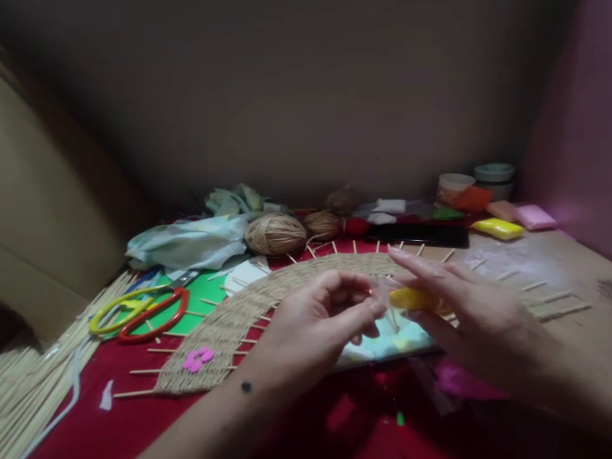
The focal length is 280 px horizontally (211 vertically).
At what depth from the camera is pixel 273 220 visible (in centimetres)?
43.2

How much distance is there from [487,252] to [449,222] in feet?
0.35

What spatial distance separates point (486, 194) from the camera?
1.499 feet

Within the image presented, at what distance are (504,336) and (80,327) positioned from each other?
1.463 feet

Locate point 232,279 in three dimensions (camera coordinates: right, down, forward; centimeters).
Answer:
(-10.3, 9.5, 41.4)

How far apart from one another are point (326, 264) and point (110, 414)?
0.28 meters

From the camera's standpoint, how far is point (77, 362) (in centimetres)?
32.2

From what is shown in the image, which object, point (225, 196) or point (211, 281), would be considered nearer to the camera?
point (211, 281)

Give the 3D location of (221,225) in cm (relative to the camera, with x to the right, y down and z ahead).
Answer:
(-12.5, -0.8, 43.7)

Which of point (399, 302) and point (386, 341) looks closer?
point (399, 302)

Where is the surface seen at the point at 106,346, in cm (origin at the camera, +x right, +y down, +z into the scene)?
(-22.6, 17.9, 34.5)

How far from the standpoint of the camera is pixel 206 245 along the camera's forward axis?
43.8 centimetres

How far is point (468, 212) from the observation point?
487 millimetres

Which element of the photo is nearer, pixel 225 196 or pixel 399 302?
pixel 399 302

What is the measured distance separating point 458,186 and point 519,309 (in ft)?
1.32

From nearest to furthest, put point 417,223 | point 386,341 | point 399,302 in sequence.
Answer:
point 399,302 → point 386,341 → point 417,223

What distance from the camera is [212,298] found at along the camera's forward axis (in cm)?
38.4

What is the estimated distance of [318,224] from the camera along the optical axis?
464 mm

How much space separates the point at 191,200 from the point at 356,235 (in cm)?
31.4

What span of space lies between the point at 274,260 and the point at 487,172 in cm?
42.5

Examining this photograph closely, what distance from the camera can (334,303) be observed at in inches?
8.68

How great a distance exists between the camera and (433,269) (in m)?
0.17

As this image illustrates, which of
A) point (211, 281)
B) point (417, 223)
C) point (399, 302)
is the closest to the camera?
point (399, 302)
